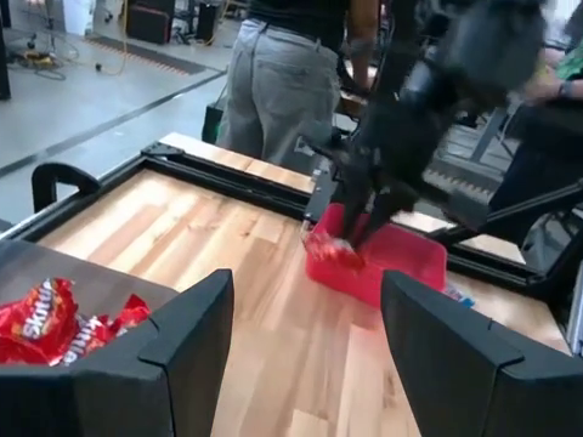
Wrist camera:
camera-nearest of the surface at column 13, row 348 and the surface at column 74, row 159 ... surface at column 13, row 348
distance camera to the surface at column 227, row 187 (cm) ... 70
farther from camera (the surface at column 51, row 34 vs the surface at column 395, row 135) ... surface at column 51, row 34
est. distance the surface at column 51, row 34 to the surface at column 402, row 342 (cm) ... 523
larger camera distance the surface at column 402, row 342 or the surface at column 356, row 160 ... surface at column 356, row 160
